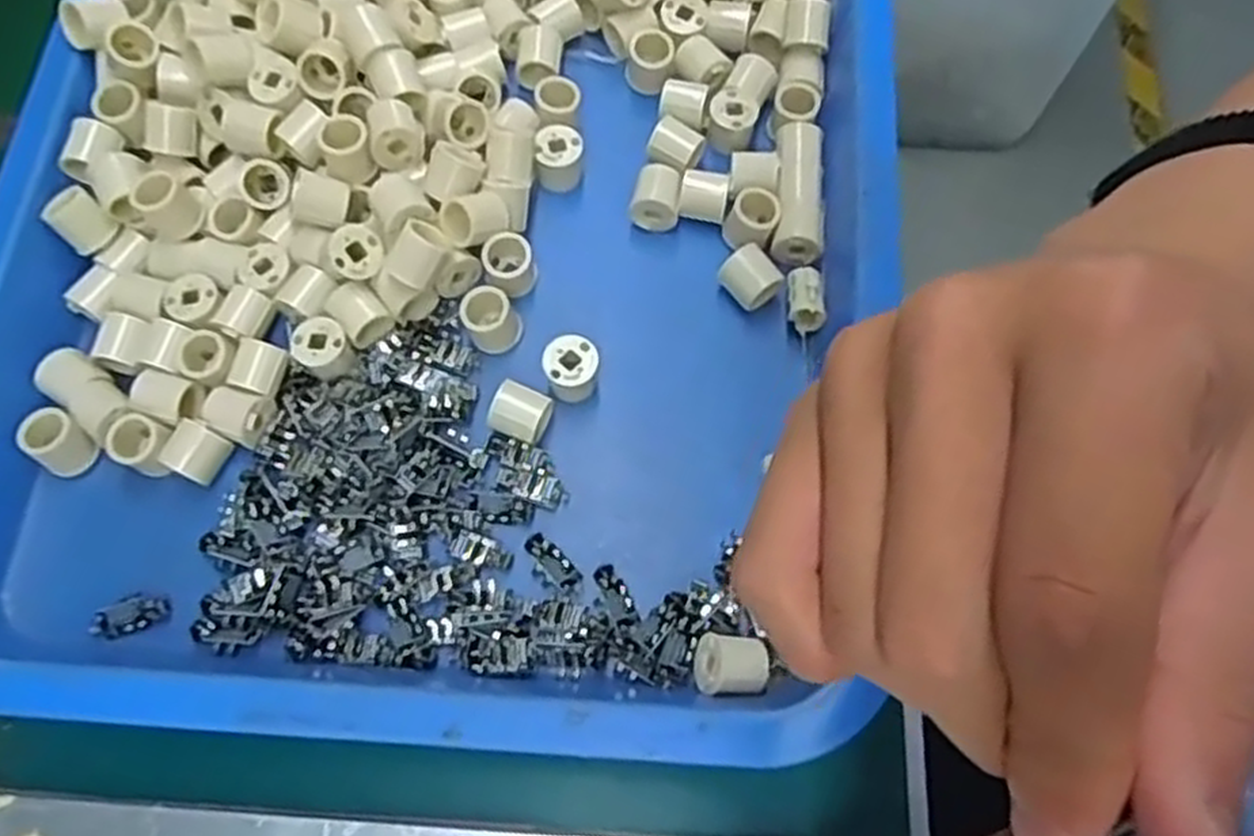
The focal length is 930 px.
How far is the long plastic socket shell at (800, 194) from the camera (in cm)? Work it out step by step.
Edges: (797, 120), (797, 267)
Real size ≈ 6.0 cm
Size in pixels = 267 − 120 = 147 px
Depth = focal length × real size ÷ size in pixels = 930 × 6.0 ÷ 147 = 38.0 cm
